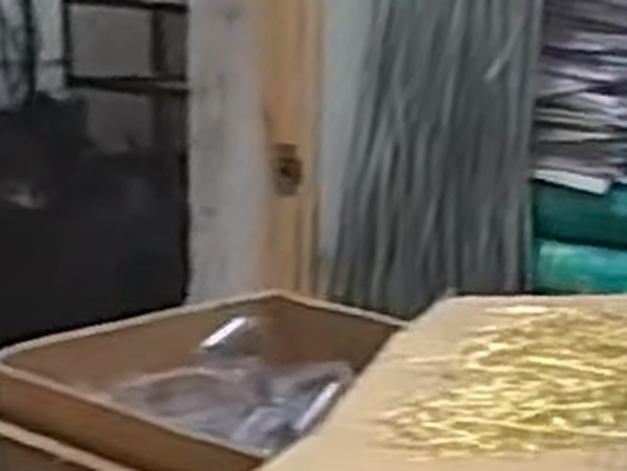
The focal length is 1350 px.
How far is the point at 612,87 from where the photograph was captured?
1722 mm

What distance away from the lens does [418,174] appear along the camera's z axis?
1751mm

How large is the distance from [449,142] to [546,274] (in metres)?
0.21

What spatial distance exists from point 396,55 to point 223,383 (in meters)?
0.72

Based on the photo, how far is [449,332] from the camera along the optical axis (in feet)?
3.30

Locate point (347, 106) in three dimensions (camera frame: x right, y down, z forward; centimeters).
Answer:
(4.5, -16.3, 175.6)

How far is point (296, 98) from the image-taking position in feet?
5.61

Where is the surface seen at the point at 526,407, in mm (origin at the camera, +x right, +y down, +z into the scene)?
(127, 103, 803)

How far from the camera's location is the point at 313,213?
1.75m

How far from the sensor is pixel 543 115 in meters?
1.75

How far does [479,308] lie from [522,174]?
675mm

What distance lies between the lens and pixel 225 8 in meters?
1.79

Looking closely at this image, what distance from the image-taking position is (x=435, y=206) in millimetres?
1750

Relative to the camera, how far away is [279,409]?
1.11m

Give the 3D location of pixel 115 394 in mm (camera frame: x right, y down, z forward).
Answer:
(-144, 119, 1041)
